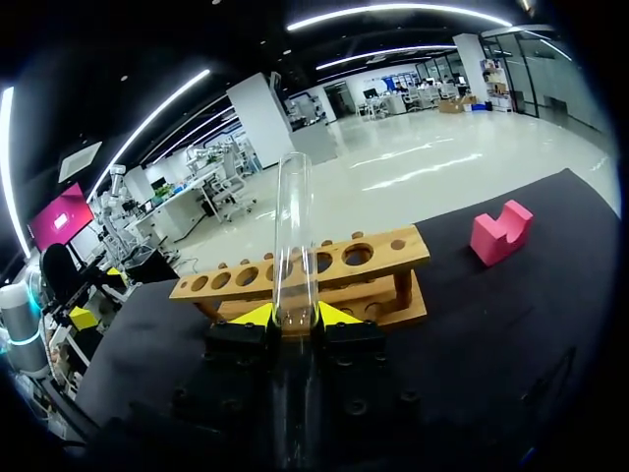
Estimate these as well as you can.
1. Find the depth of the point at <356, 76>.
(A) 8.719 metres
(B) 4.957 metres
(B) 4.957 metres
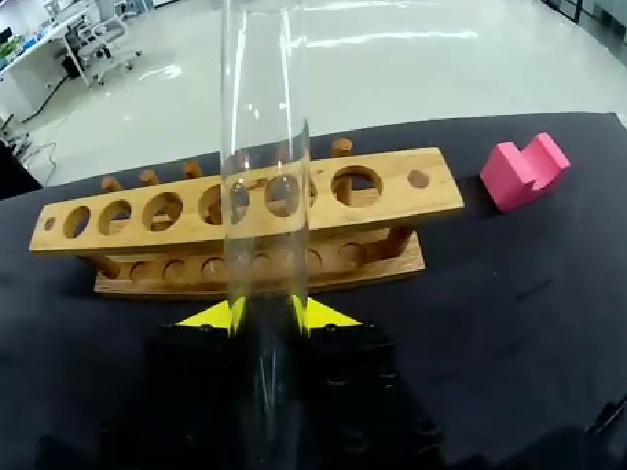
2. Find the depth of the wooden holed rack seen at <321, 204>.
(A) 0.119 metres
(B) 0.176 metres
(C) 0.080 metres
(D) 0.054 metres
(A) 0.119 metres
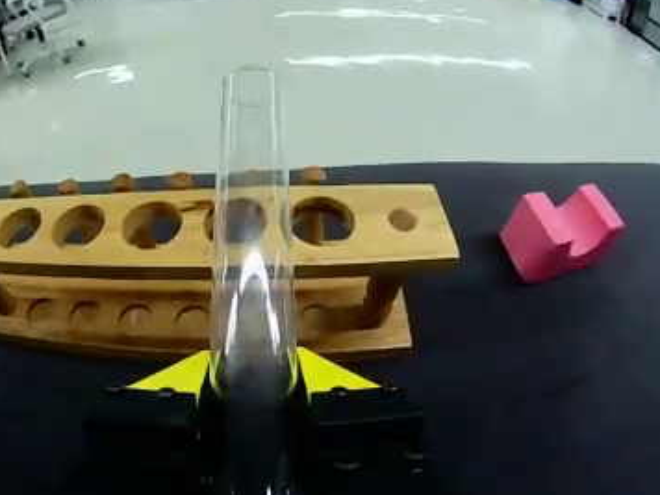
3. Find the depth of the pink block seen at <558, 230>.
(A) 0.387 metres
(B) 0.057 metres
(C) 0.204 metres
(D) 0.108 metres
(C) 0.204 metres
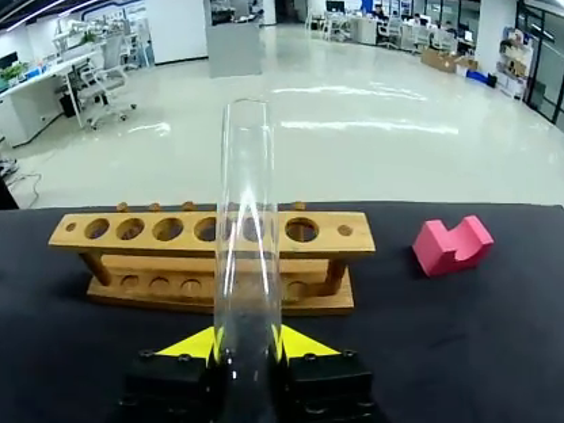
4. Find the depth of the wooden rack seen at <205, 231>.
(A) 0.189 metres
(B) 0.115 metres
(A) 0.189 metres
